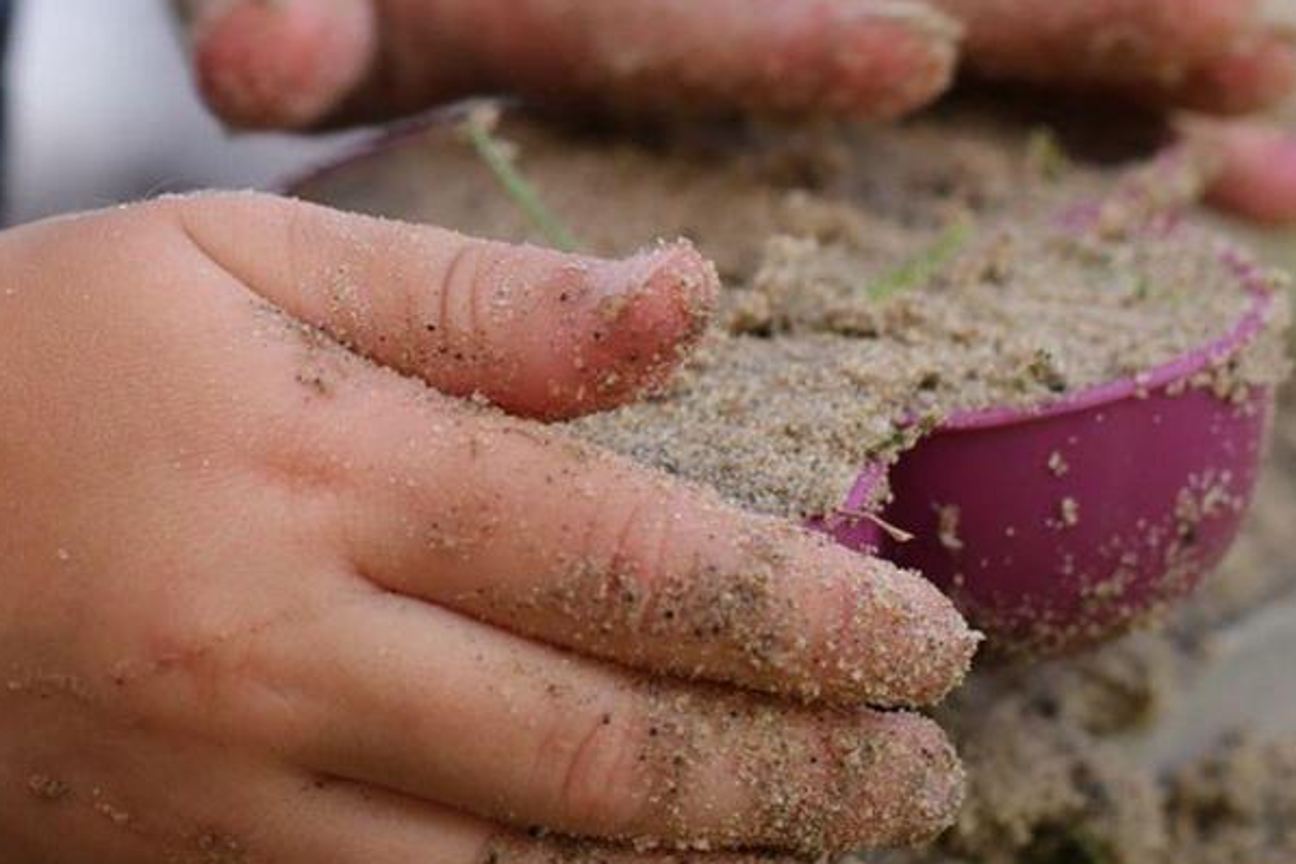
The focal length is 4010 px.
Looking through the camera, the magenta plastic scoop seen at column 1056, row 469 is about 35.9 centimeters away.
